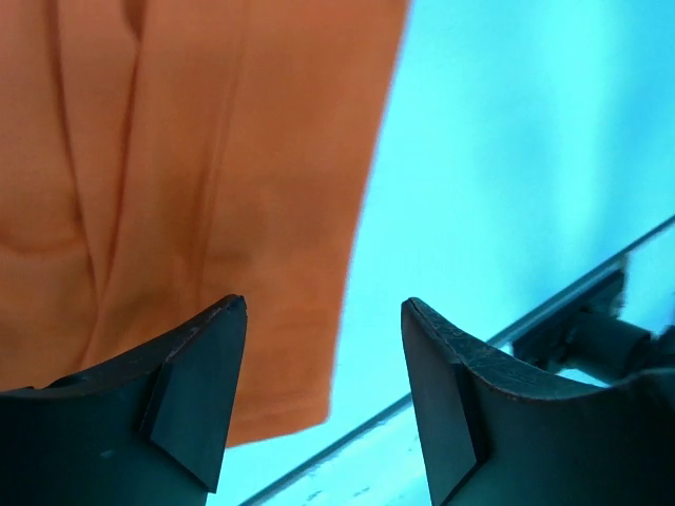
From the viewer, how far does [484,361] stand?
0.283 feet

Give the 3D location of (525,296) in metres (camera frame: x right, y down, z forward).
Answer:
(0.158, 0.032, 0.351)

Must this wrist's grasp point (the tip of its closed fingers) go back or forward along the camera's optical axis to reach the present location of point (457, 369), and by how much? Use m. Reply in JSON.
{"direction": "back", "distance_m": 0.067}

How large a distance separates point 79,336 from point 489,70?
24.9 cm

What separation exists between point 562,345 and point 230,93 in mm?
387

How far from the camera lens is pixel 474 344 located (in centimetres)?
9.7

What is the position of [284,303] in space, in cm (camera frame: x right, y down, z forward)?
(-2.8, 2.2, 20.4)

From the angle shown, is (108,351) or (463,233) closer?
(108,351)

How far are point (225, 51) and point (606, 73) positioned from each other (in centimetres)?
30.4

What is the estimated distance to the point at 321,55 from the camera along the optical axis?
17.6 centimetres

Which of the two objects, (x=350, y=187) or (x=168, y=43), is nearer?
(x=168, y=43)

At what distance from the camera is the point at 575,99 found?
0.301 m

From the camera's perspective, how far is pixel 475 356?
89mm

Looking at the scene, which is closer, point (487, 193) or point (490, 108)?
point (490, 108)

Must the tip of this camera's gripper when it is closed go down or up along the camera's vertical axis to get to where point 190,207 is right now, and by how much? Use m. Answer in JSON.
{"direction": "up", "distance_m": 0.037}

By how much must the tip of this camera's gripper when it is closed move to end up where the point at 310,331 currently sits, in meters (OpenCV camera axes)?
(-0.010, 0.022, 0.068)

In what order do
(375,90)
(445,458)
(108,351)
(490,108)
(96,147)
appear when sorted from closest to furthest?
(445,458), (96,147), (108,351), (375,90), (490,108)

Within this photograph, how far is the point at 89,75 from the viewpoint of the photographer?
132 mm

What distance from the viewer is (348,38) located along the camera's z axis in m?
0.179

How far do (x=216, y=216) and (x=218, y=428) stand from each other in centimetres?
8.7

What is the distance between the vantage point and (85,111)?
135 millimetres

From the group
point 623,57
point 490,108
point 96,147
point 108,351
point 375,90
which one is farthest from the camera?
point 623,57

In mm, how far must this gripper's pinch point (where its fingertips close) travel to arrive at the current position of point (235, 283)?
55

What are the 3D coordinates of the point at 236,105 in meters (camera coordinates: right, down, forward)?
(-0.041, -0.061, 0.163)

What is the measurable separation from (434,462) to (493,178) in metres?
0.215

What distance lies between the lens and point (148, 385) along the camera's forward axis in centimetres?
7.6

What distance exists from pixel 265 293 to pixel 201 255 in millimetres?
36
